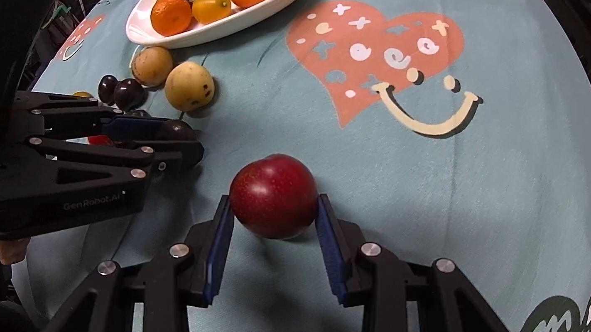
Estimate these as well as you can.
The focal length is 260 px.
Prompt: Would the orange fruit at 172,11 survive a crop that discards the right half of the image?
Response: yes

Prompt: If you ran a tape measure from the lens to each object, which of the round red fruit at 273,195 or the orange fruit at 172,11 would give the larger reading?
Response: the orange fruit

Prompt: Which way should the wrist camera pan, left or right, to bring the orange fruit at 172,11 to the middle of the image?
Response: left

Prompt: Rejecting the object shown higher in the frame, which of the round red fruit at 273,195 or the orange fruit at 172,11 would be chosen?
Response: the round red fruit

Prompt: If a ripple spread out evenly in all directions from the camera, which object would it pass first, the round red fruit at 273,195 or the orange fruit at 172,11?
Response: the round red fruit

